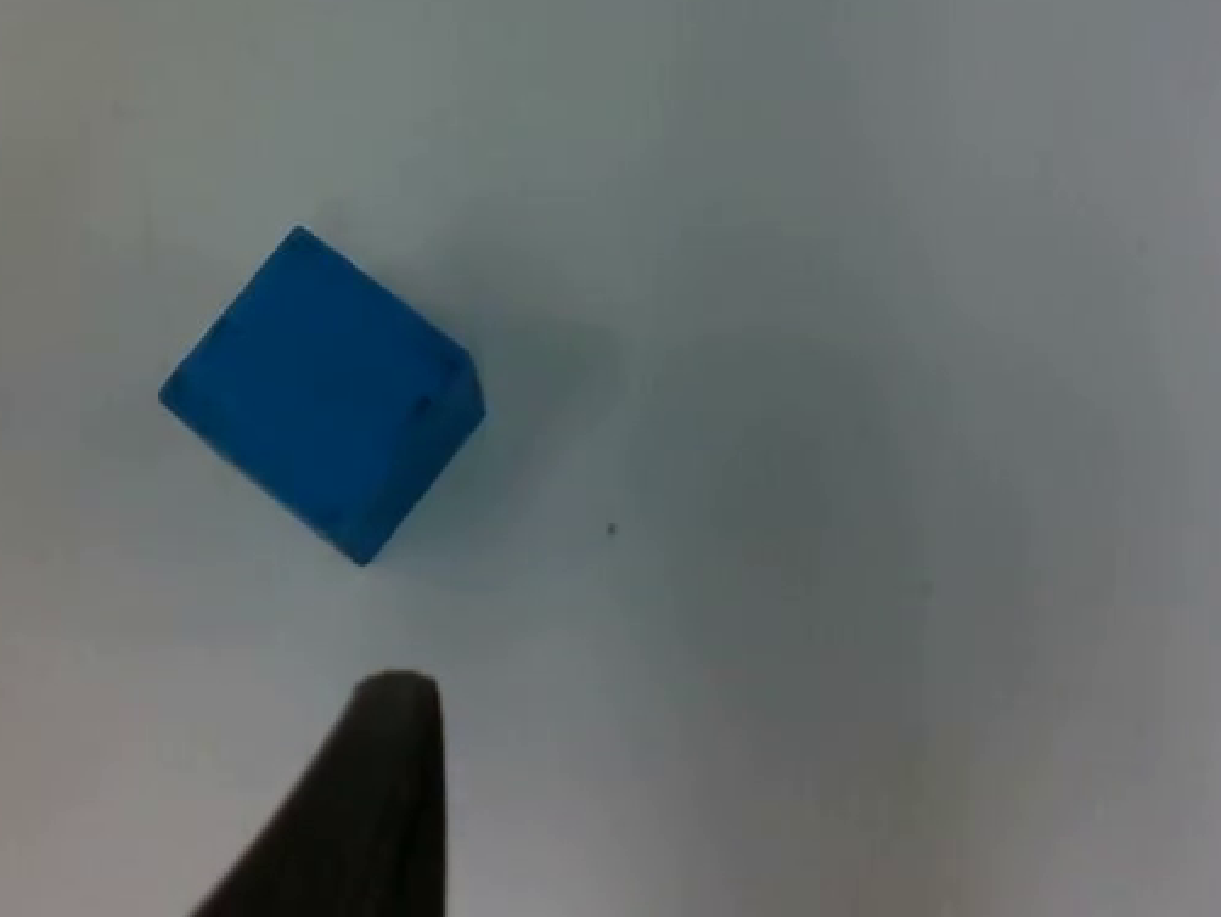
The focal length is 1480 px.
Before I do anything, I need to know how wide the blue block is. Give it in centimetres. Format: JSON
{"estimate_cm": 6.3}
